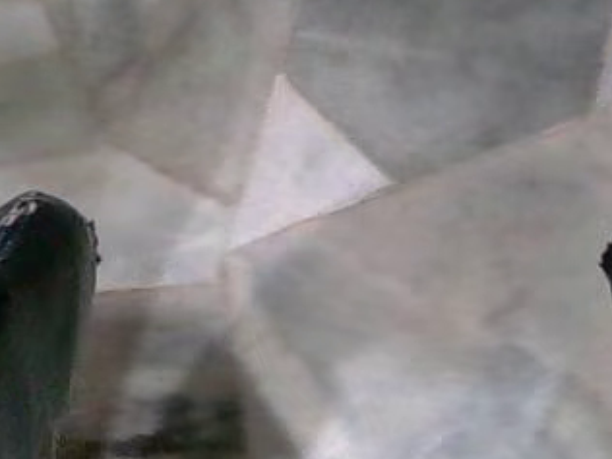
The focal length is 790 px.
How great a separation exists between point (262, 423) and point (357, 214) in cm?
21.0

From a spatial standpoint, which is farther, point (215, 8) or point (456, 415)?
point (215, 8)

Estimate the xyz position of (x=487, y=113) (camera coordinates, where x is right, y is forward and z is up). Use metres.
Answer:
(0.170, 0.741, 0.110)

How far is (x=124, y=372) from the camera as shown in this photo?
74.5 cm

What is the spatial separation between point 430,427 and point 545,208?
0.22 m

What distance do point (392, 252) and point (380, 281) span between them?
0.095 ft

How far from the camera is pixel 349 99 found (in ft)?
2.53

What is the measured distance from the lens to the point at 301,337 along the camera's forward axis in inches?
28.32

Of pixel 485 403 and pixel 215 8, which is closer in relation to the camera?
pixel 485 403

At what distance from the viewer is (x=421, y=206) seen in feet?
2.40

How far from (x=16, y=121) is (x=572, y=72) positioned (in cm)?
58.0

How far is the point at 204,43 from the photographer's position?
0.82m

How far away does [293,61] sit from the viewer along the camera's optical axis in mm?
797

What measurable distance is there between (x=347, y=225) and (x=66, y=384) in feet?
2.14

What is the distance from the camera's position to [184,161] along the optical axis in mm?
793

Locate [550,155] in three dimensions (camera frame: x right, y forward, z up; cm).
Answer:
(22.3, 71.9, 6.7)

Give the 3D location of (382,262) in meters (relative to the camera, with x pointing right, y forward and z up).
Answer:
(0.070, 0.723, -0.030)

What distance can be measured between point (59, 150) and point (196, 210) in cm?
17.7

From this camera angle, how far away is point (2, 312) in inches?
2.80

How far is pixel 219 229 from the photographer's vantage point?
0.77 m
